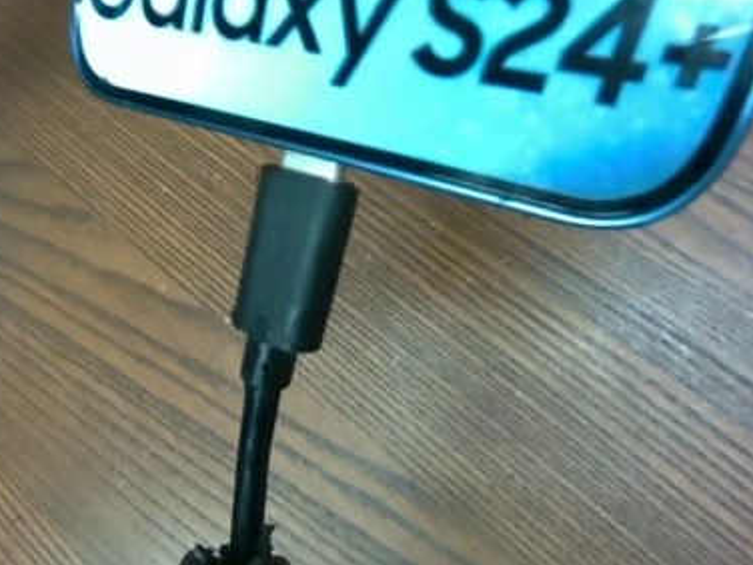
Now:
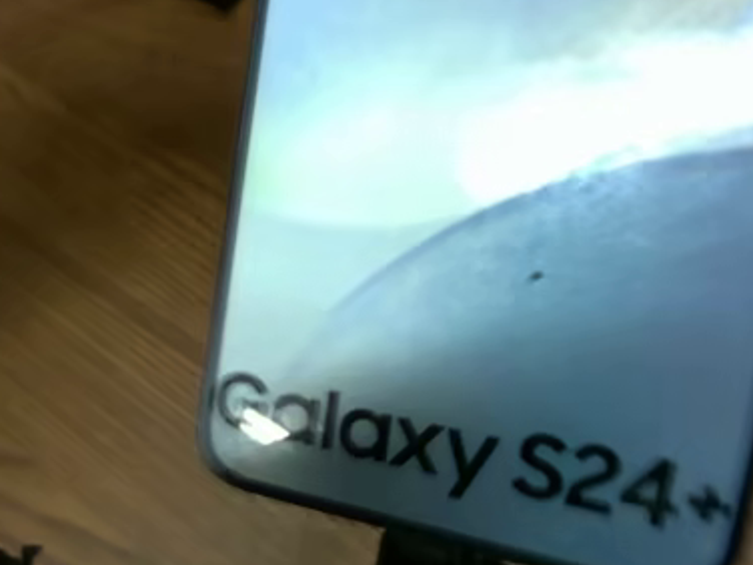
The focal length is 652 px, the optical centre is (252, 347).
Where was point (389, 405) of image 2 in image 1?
moved
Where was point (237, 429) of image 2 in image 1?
moved
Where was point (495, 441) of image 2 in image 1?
moved
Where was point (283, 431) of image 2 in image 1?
moved
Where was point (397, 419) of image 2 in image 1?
moved
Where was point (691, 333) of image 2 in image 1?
out of view
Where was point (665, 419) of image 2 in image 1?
moved
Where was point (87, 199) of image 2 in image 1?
out of view
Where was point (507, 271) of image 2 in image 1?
out of view
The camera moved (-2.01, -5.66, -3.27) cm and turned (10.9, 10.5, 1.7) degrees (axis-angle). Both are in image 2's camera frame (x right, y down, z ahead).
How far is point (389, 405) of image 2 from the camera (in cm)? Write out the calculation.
Same point in image 1: it moved, so can't triangulate
Estimated depth ~ 8.8 cm
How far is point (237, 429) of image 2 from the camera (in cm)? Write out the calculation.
Same point in image 1: it moved, so can't triangulate
Estimated depth ~ 9.6 cm
